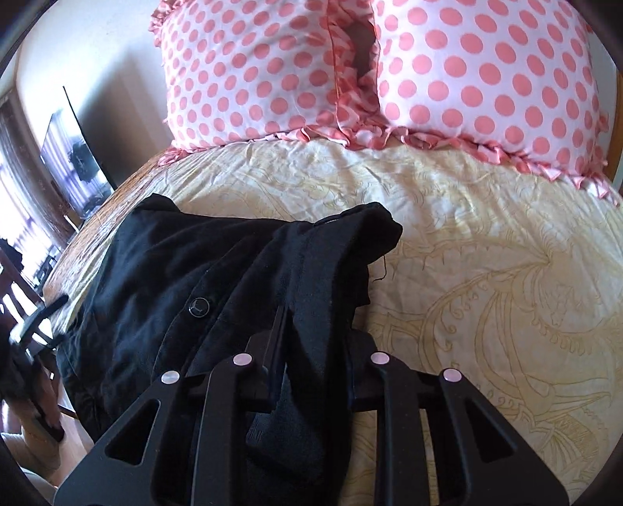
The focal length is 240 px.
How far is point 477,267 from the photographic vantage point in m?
0.144

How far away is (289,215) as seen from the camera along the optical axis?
0.735 feet

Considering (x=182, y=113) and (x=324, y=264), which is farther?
(x=182, y=113)

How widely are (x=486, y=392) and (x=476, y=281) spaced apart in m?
0.077

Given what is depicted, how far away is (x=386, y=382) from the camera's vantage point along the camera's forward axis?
65 mm

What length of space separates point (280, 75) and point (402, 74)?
7.07 inches

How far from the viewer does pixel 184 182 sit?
34.9 cm

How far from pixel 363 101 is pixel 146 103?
67.6 centimetres

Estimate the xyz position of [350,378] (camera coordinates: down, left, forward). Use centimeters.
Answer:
(4.1, -1.3, 7.1)

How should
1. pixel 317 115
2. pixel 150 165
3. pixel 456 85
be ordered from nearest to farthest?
pixel 456 85, pixel 317 115, pixel 150 165

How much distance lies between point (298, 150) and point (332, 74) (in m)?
0.137

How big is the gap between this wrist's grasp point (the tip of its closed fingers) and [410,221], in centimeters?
11.6

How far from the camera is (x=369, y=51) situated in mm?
282

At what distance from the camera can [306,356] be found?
9.1 centimetres

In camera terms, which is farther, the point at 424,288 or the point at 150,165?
the point at 150,165

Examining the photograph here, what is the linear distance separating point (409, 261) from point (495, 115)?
23.2 cm

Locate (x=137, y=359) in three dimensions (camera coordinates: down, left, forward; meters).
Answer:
(0.071, 0.116, 0.118)

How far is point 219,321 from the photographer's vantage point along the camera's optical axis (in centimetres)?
12.7

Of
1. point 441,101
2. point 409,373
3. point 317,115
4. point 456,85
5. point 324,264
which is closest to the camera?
point 409,373

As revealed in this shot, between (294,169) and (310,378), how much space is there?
25.0 cm

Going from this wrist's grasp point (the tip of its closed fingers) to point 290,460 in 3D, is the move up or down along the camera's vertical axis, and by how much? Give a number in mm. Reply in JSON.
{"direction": "down", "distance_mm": 46}

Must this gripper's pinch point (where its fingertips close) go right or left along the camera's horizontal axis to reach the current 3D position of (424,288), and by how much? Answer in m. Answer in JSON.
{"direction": "right", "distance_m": 0.074}

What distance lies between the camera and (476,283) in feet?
0.447

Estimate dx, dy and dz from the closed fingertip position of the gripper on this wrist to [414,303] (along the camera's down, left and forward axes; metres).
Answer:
(-0.005, -0.065, 0.011)

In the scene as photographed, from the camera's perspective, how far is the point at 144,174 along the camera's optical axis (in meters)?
0.482

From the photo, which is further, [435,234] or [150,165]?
[150,165]

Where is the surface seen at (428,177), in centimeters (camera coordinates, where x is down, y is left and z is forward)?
(-7.9, -12.1, 21.8)
